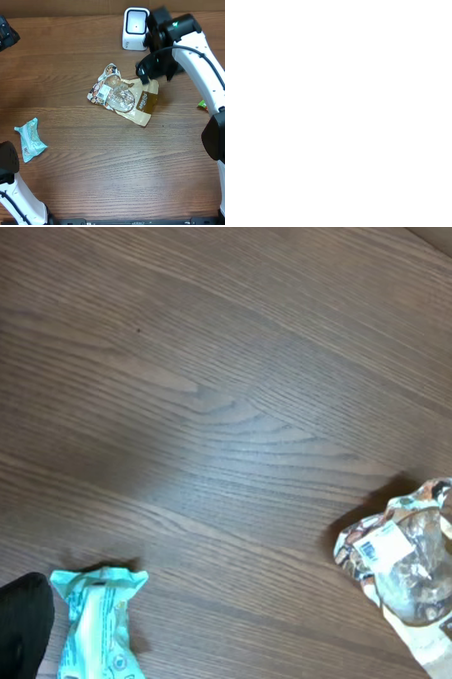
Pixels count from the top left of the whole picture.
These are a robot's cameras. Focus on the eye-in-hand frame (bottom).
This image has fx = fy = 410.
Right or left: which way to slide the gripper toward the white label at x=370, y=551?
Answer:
Right
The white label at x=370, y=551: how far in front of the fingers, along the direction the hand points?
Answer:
27 cm
